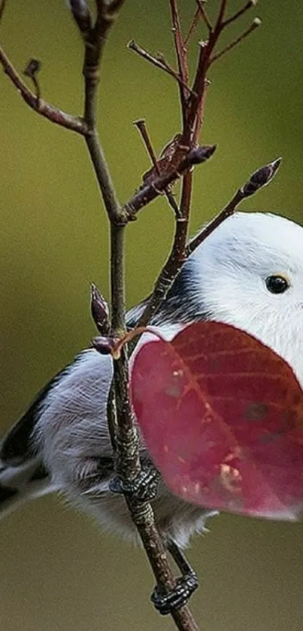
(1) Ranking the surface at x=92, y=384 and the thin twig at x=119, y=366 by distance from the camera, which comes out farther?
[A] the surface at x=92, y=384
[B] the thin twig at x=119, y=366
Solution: [A]
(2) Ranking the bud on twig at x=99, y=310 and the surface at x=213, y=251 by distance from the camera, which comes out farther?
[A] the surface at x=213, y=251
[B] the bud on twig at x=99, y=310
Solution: [A]
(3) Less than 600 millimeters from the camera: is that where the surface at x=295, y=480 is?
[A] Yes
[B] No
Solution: [A]
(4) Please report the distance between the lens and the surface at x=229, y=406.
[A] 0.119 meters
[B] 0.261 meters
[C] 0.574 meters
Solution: [B]
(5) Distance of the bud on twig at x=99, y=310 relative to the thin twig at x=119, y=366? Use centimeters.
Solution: 1.0 centimeters
